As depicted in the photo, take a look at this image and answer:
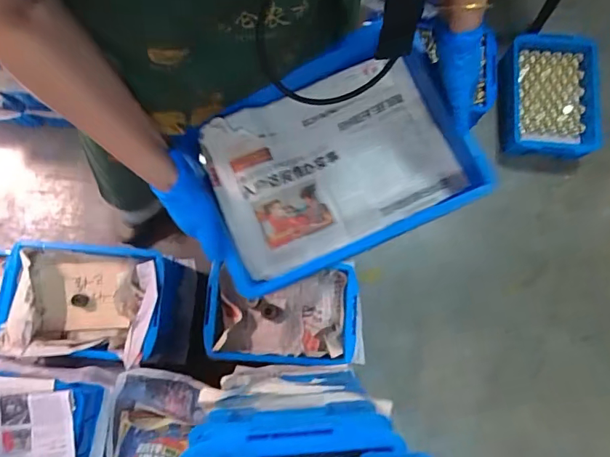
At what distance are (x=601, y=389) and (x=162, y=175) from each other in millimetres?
1309

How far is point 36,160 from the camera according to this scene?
1.361 metres

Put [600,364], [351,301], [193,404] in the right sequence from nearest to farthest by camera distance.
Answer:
[193,404], [351,301], [600,364]

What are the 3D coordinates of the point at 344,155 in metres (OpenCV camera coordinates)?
(0.054, -0.101, 0.631)

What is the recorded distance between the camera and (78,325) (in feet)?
3.412

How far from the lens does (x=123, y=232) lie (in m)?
1.277

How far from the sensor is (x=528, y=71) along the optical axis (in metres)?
1.318

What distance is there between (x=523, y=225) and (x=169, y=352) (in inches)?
41.84

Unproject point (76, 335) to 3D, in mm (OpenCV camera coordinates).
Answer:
(-514, 240, 1024)

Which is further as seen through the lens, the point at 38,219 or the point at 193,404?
the point at 38,219

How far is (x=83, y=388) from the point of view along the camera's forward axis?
93.7 centimetres

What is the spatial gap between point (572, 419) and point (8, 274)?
1.467 meters

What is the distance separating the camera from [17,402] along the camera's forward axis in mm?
830

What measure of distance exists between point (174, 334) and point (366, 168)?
747 mm

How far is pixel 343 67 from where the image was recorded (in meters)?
0.643

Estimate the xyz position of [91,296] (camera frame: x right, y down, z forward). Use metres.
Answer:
(-0.495, 0.157, 1.057)

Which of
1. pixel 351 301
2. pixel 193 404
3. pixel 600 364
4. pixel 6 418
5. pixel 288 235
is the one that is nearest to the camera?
pixel 288 235

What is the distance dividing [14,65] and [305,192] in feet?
1.177

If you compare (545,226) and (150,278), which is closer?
(150,278)

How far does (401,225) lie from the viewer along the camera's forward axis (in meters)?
0.607

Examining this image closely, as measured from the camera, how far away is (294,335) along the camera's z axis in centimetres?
112.6

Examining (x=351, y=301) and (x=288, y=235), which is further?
(x=351, y=301)

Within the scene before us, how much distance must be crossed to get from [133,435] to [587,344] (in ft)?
3.891
